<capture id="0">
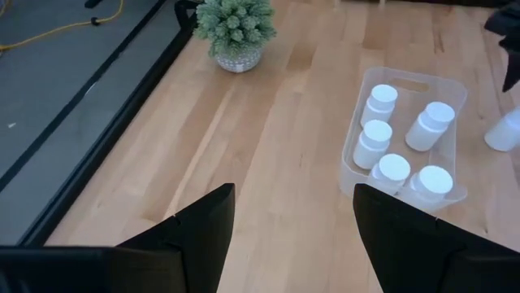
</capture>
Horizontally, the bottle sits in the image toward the right.
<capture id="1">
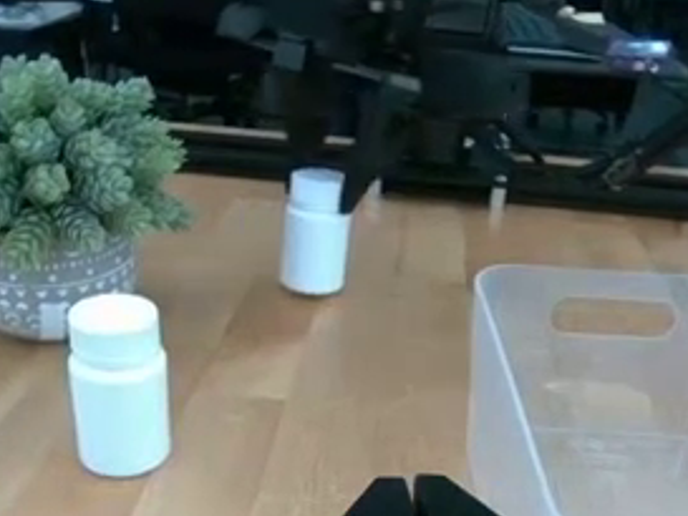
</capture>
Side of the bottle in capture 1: left.
